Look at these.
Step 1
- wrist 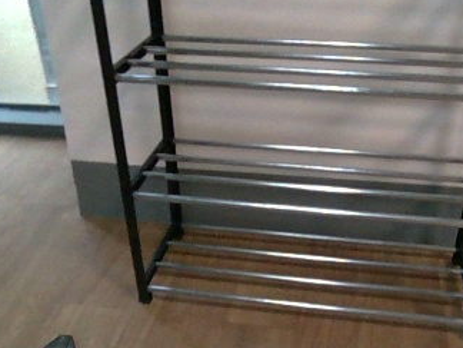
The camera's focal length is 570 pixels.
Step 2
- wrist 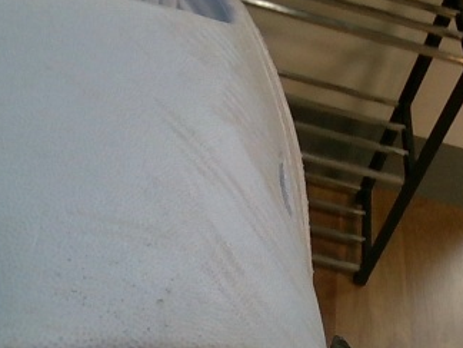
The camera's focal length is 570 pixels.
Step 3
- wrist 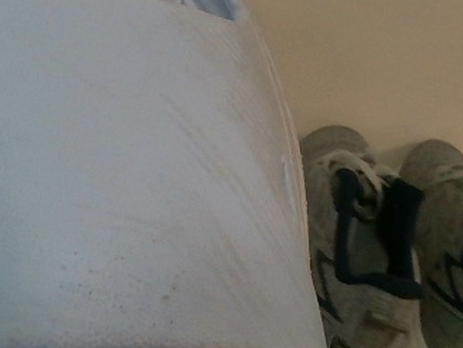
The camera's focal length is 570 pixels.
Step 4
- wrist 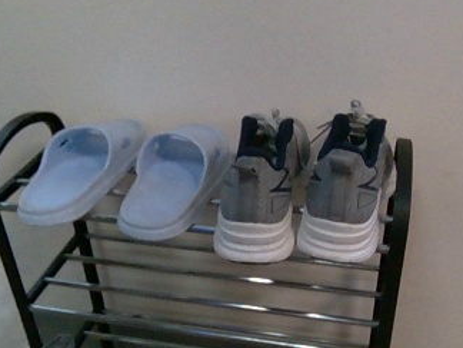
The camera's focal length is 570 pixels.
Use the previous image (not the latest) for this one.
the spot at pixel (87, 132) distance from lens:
8.0 centimeters
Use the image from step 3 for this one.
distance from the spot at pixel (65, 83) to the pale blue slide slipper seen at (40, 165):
1.5 centimeters
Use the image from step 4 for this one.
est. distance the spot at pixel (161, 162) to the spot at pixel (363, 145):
23.1 centimeters
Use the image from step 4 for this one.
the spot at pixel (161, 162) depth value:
65.9 centimeters
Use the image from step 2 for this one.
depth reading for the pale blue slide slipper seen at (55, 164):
7.6 centimeters
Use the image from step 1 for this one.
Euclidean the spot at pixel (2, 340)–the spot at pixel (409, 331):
58.4 centimeters
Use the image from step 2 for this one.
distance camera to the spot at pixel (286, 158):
10.6 centimeters
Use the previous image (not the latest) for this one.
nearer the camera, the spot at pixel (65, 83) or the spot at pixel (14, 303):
The spot at pixel (14, 303)
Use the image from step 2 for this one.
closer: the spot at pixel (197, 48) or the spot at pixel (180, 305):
The spot at pixel (180, 305)
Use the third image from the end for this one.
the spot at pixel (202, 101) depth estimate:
9.4 centimeters
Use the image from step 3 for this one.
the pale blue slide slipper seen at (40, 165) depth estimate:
7.5 centimeters
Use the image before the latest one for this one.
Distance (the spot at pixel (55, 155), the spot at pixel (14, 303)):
2.1 centimeters
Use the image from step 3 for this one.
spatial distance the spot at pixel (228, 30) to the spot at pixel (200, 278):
5.5 centimeters
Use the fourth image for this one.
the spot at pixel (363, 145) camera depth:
57.1 centimeters
